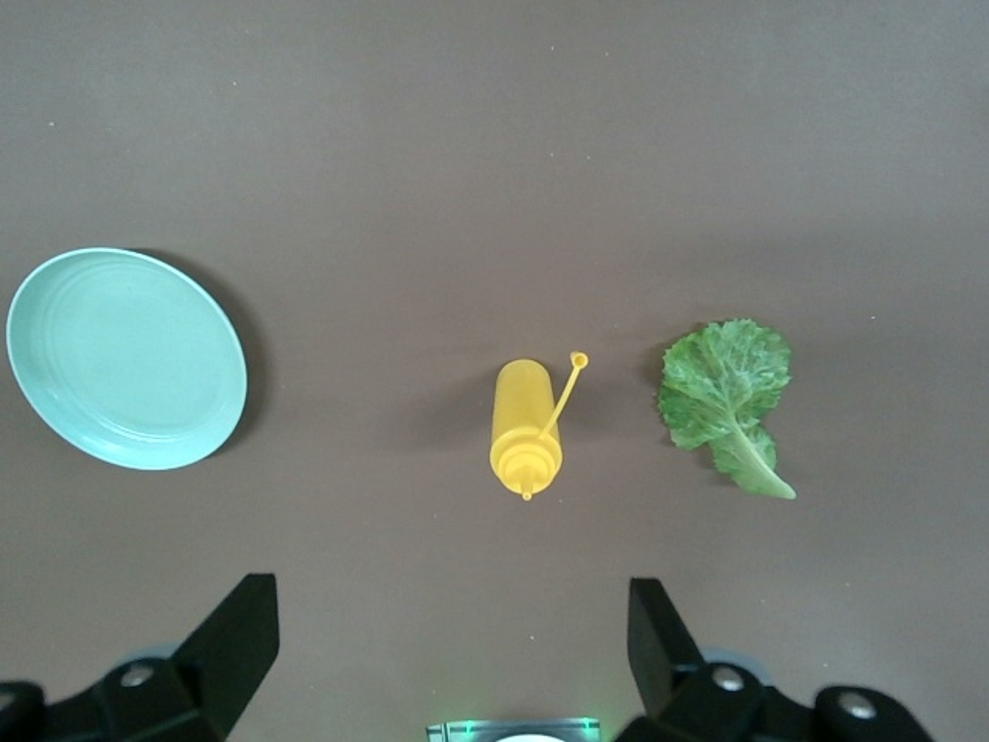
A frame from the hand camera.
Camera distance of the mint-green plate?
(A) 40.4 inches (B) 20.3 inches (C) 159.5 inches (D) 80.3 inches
B
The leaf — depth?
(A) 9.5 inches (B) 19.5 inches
B
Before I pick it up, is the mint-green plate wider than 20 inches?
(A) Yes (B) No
B
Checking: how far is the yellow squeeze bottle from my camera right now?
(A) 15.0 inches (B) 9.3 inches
A
